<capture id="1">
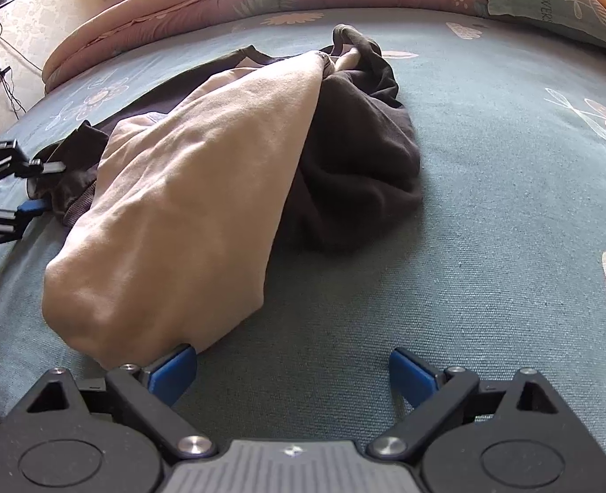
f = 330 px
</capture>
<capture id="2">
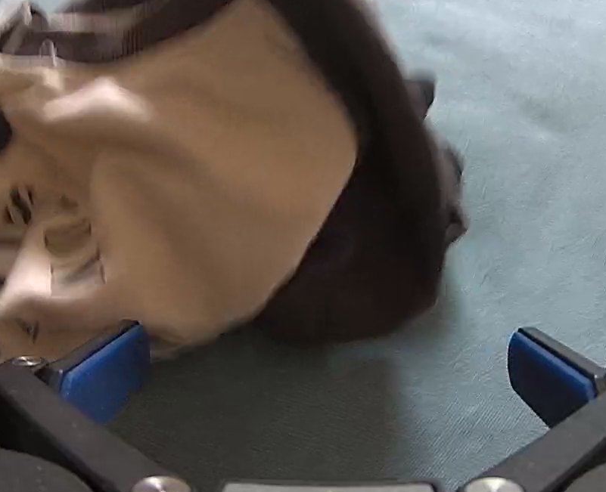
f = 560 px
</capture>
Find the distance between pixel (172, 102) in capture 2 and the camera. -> 15.1 cm
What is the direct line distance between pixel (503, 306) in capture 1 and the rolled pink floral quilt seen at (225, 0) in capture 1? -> 102.5 cm
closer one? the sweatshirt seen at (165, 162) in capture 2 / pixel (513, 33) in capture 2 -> the sweatshirt seen at (165, 162) in capture 2
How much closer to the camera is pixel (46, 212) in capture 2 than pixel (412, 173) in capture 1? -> 5.1 cm
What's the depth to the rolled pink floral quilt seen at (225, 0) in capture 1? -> 75.2 cm
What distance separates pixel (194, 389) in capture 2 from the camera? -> 20.8 cm
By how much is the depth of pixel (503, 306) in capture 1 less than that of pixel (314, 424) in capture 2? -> 4.0 cm
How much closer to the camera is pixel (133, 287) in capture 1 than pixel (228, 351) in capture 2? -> 7.5 cm
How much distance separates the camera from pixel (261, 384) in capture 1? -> 15.2 cm
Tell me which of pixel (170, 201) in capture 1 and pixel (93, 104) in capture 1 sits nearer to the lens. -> pixel (170, 201) in capture 1
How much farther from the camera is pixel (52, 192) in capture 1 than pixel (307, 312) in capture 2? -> 8.6 cm
